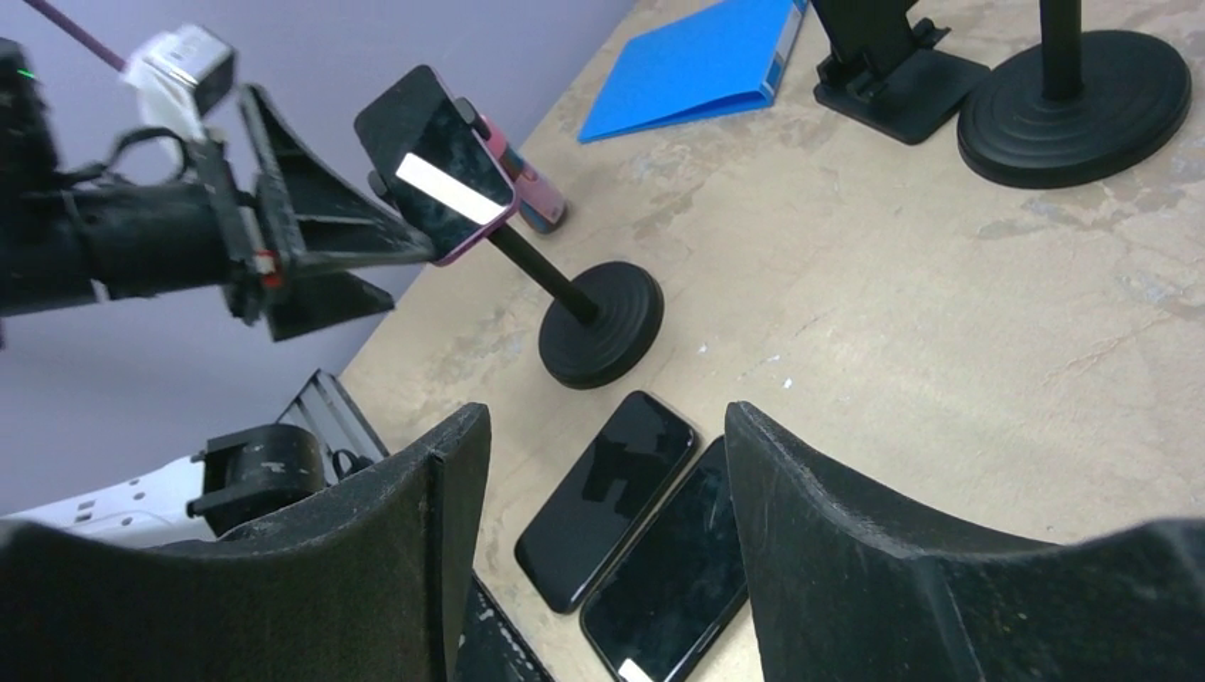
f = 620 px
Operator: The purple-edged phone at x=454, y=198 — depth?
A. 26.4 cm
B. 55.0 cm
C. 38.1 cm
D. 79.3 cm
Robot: C
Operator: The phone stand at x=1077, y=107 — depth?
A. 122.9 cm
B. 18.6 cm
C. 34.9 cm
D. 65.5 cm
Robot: C
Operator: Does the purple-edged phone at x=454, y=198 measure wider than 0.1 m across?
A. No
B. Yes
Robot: A
